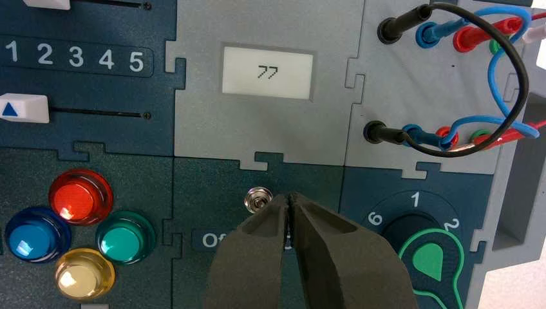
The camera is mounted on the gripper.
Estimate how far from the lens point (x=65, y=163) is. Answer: It's 150 mm away.
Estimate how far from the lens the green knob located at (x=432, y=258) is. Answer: It's 155 mm away.
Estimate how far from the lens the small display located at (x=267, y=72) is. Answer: It's 151 mm away.
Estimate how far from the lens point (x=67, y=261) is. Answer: It's 155 mm away.
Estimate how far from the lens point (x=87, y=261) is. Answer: It's 155 mm away.
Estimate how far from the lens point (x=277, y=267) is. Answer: It's 70 mm away.
